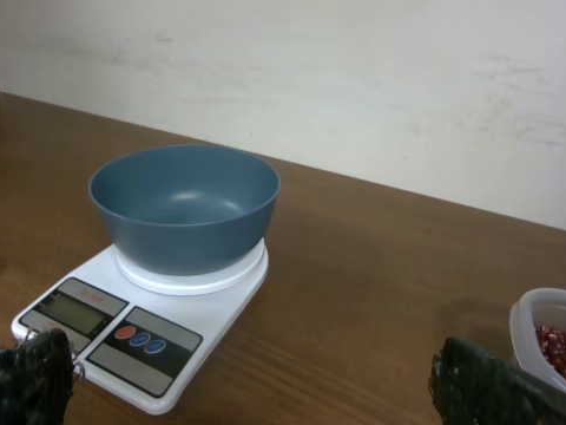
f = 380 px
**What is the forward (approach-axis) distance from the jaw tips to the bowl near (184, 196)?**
~0.320 m

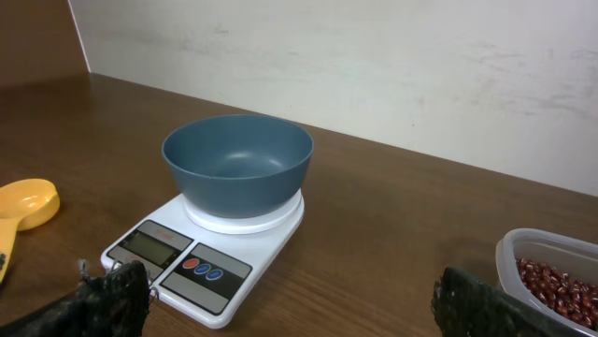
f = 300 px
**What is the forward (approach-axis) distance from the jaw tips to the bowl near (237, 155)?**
~0.320 m

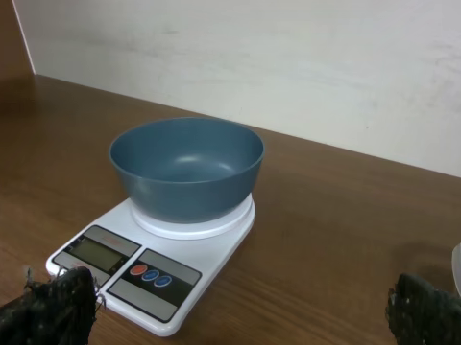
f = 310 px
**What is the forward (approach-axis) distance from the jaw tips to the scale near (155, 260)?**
~0.168 m

